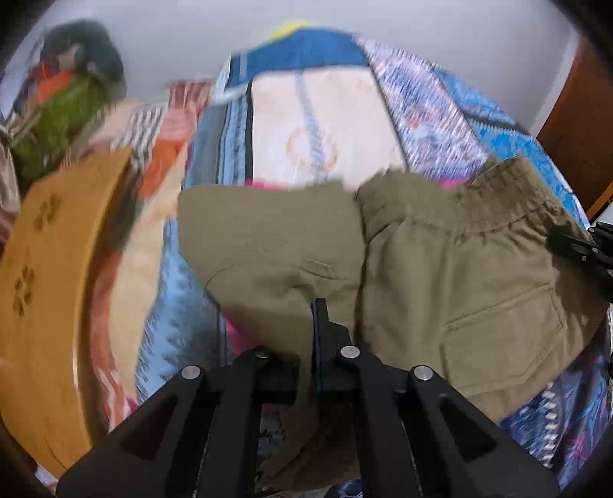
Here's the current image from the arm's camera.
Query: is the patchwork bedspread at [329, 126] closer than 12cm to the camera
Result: no
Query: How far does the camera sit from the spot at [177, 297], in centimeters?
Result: Estimated at 15.6cm.
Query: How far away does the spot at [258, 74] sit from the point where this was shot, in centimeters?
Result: Depth: 25.2cm.
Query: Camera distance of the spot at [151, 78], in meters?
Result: Depth: 0.663m.
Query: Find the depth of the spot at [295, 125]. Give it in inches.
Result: Approximately 8.5in.
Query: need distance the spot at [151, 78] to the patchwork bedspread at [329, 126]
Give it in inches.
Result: 41.1in or so.
